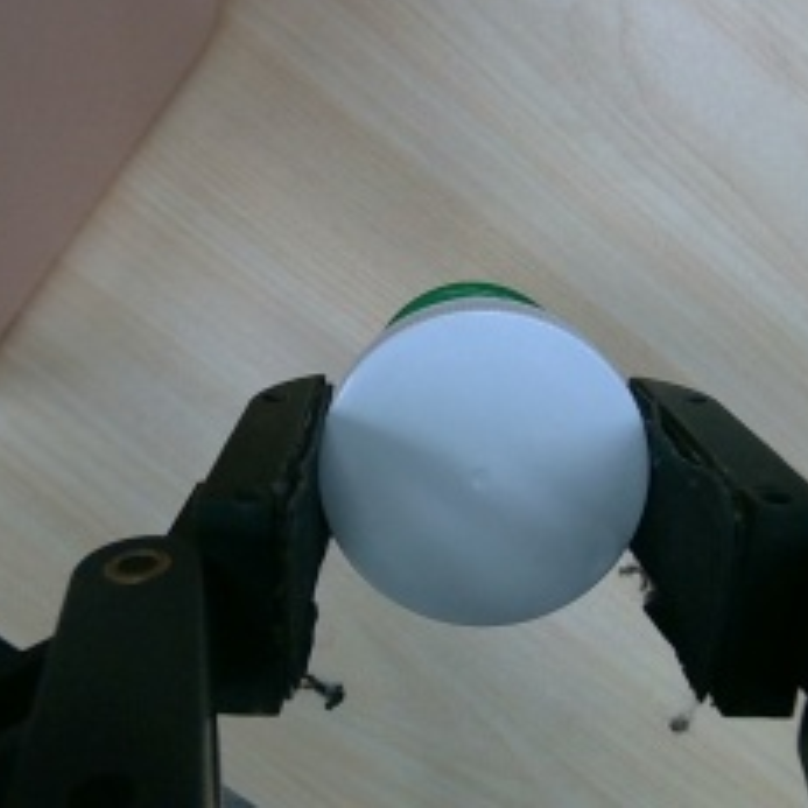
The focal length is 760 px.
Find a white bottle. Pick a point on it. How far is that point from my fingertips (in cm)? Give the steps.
Where the fingertips would meet: pixel (471, 431), depth ≈ 11.2 cm
White bottle: pixel (480, 459), depth ≈ 7.6 cm
Ahead = object depth - fingertip depth = 7.6 - 11.2 = -3.6 cm
Right of the fingertips ≈ -0.2 cm
Down from the fingertips ≈ 0.1 cm
Straight-line distance = √(ahead² + right² + down²) = √((-3.6)² + (-0.2)² + 0.1²) = 3.6 cm
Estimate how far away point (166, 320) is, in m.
0.215
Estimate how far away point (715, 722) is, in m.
0.234
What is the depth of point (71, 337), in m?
0.216
